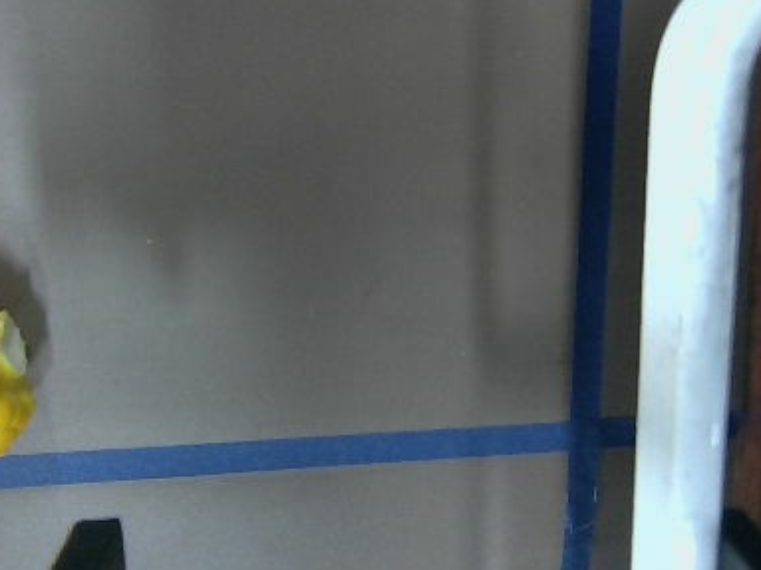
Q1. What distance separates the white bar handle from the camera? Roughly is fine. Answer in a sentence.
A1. The photo places the white bar handle at a depth of 11 centimeters.

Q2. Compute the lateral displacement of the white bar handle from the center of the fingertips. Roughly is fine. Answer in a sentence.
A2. Taken left-right from the claw, the white bar handle is located 4 centimeters right.

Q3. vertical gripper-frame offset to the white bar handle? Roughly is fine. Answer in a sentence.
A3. Viewed through the wrist-mounted camera, the white bar handle is displaced vertically from the gripper's boresight by 8 centimeters up.

